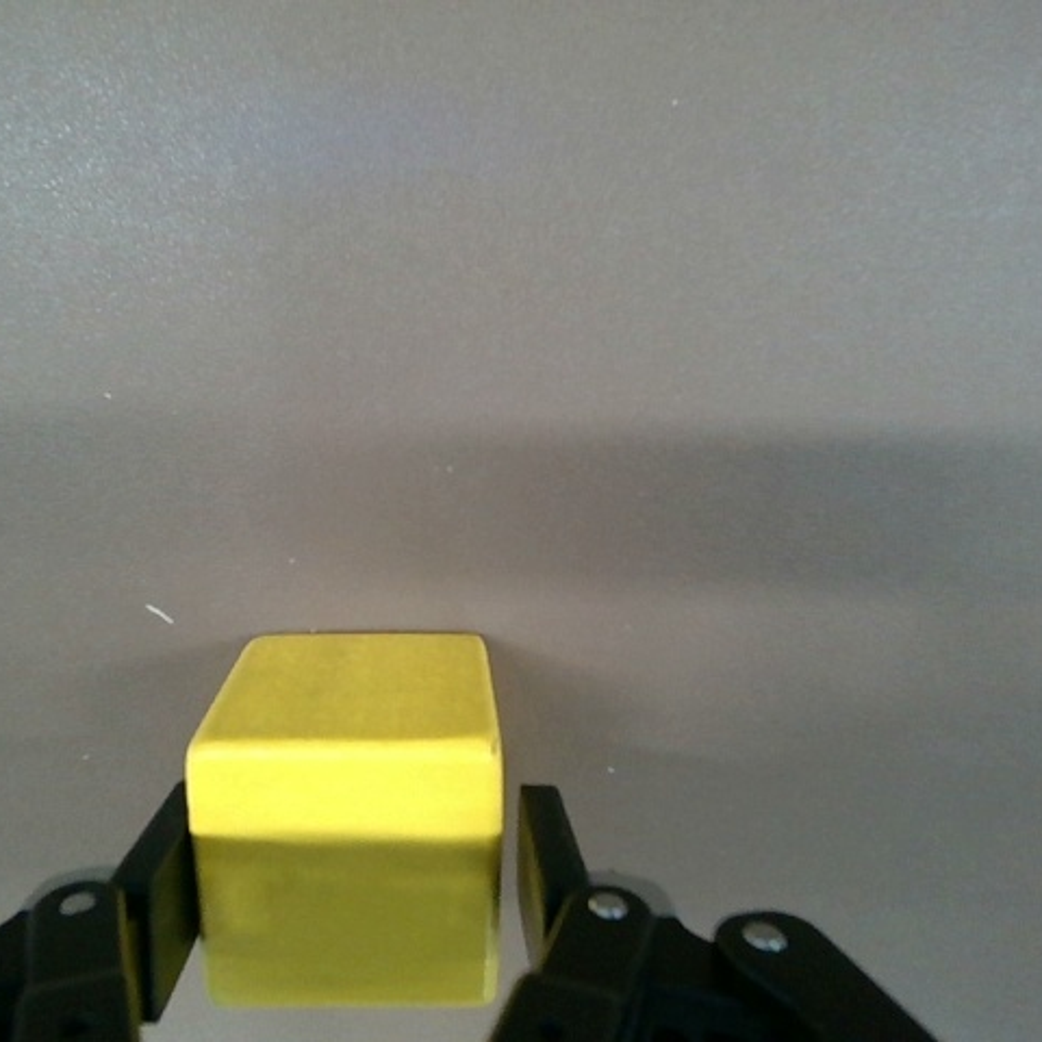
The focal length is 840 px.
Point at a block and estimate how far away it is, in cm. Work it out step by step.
Position in the image: (348, 760)
Endpoints: (189, 819), (502, 819)
Size in pixels = 502 − 189 = 313 px
Actual size ≈ 4.9 cm
Distance from the camera = focal length × actual size ÷ size in pixels = 840 × 4.9 ÷ 313 = 13.2 cm
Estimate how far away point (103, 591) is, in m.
0.177
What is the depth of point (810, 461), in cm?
16.6
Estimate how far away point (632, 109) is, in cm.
15.2
